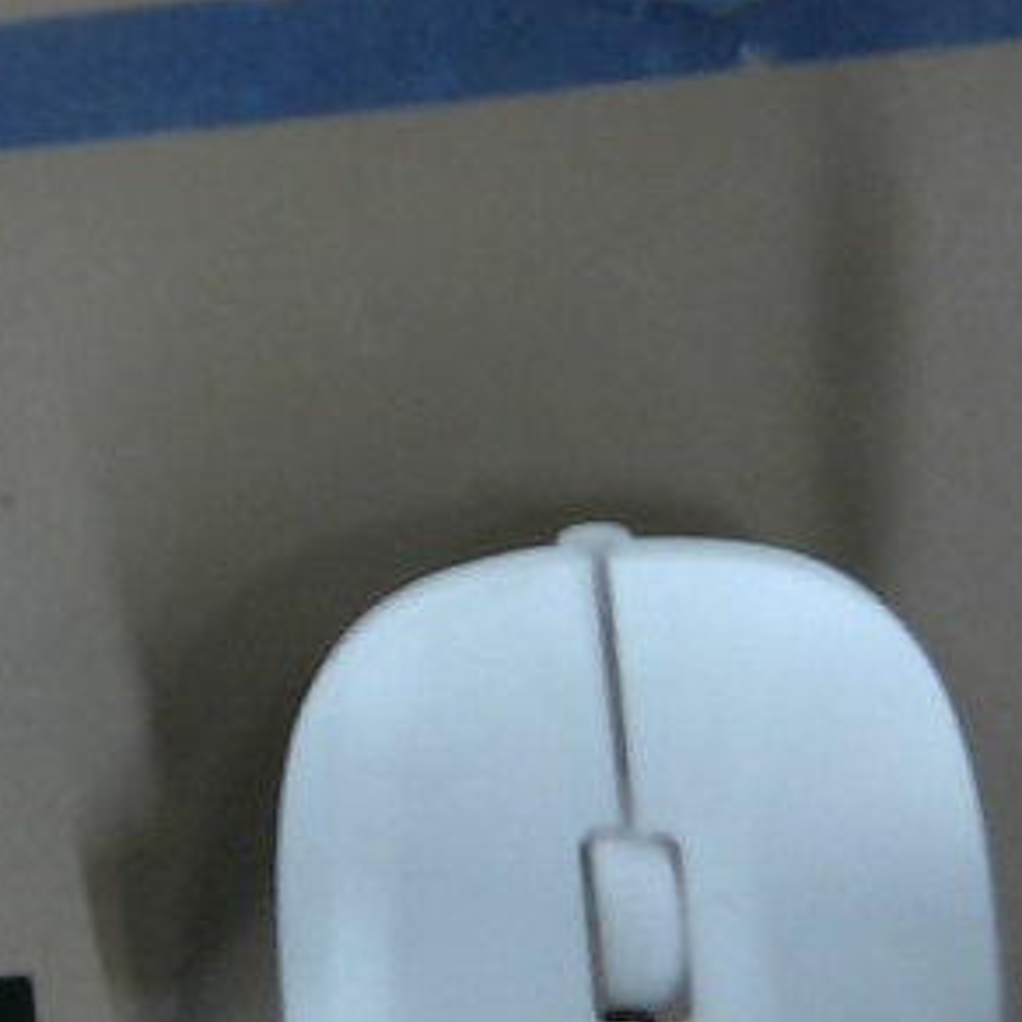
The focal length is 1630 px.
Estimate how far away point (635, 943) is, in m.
0.127
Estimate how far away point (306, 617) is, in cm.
14.4
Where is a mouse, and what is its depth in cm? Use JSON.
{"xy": [642, 960], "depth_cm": 12.7}
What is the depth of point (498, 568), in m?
0.129
